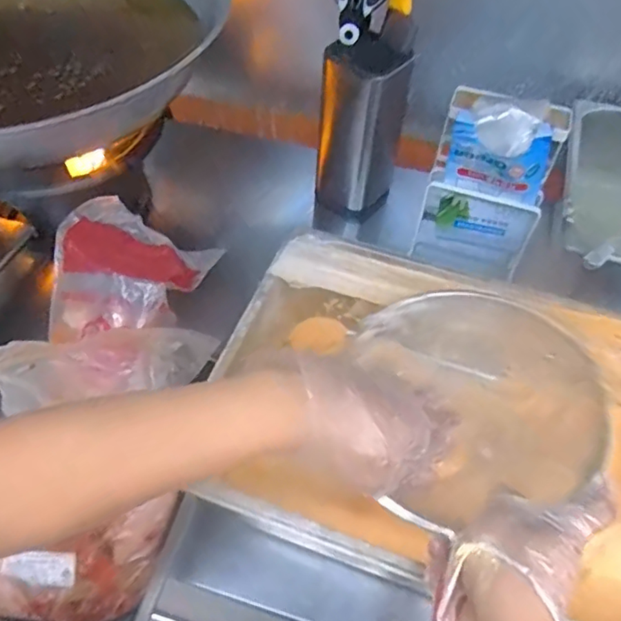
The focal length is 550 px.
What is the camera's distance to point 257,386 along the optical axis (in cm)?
35.7

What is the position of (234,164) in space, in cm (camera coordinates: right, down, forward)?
(-14.7, -28.5, 107.9)

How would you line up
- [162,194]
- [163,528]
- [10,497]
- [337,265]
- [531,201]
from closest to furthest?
[10,497], [163,528], [337,265], [531,201], [162,194]

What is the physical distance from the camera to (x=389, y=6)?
70.0cm

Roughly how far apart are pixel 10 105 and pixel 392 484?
599 millimetres

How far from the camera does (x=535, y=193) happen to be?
0.68m

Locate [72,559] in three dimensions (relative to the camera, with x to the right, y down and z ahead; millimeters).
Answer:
(-206, 215, 478)

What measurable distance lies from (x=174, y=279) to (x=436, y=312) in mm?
279

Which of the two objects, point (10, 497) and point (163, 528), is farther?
point (163, 528)

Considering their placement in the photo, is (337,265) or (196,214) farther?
(196,214)

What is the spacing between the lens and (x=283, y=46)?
1245 millimetres

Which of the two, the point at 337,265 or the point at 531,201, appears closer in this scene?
the point at 337,265

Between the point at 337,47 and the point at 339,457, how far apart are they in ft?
1.91

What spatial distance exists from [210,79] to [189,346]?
0.93 metres

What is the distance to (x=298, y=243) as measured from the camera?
2.006 feet

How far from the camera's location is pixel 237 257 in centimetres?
118.2

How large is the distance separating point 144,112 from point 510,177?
43.1 cm

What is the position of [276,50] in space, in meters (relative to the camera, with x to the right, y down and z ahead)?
(-0.077, -0.588, 1.251)

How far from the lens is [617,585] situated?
52.2 cm

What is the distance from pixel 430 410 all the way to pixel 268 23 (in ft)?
3.39

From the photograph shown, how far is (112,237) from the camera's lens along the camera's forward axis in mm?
613

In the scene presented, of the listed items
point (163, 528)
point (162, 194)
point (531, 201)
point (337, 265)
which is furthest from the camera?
point (162, 194)

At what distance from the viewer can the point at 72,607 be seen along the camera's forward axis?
480 millimetres
